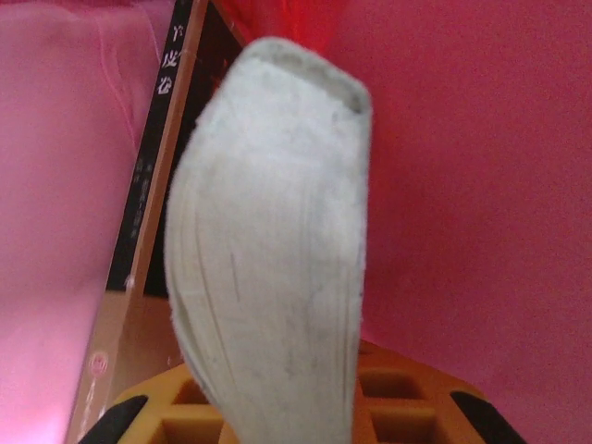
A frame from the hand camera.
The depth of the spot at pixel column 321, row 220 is 6.0 cm.
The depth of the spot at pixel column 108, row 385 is 11.5 cm.
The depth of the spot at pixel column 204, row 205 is 5.9 cm.
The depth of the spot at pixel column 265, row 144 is 6.2 cm.
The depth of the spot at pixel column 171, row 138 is 14.1 cm.
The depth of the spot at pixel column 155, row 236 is 13.4 cm.
